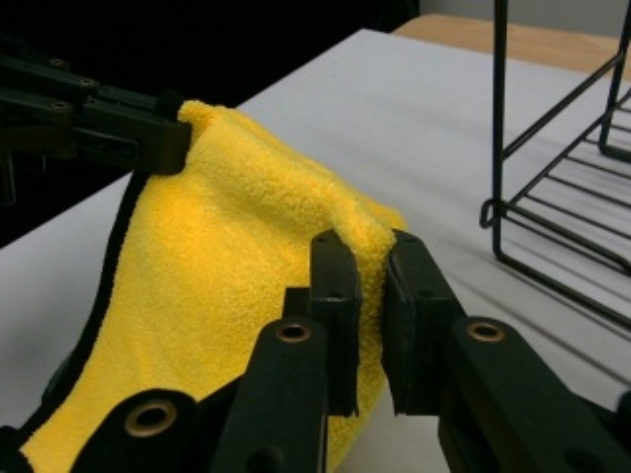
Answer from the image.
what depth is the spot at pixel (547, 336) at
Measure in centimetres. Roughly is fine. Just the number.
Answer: 19
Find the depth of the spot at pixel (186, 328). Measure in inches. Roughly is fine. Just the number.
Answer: 6
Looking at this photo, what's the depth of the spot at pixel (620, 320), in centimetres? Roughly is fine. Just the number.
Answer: 19
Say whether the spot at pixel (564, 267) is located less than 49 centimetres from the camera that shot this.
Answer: yes
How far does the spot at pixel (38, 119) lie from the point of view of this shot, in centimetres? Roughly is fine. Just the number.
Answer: 16
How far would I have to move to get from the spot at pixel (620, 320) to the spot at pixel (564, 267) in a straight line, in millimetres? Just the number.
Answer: 36
